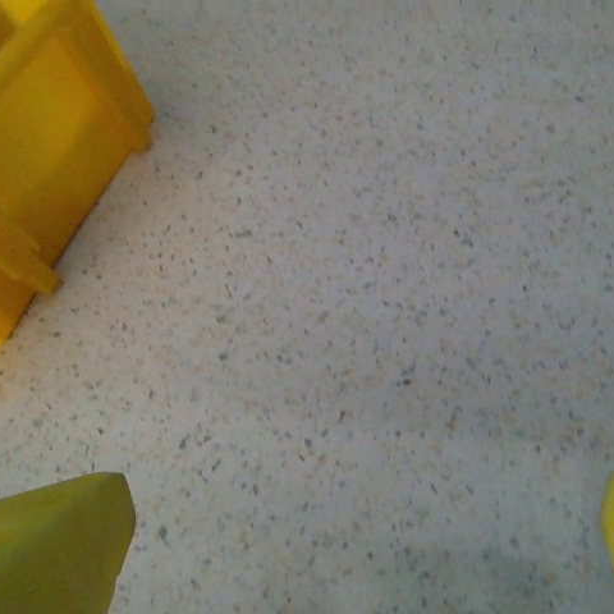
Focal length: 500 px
For the fingers to point right at the yellow bin at 36,141, the wrist-cam view says move up.
To reach the yellow bin at 36,141, the hand has to go left.
Projected onto the approach axis, the distance from the fingertips to the yellow bin at 36,141 comes to 14.7 centimetres.
